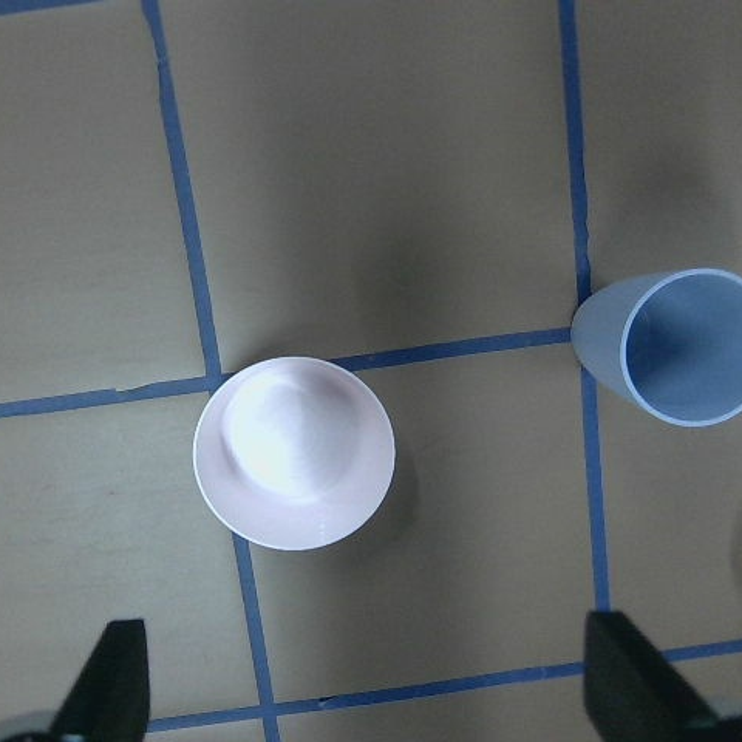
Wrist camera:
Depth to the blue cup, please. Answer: about 433 mm
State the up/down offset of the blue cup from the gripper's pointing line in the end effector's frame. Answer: up 46 mm
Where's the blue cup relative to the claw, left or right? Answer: right
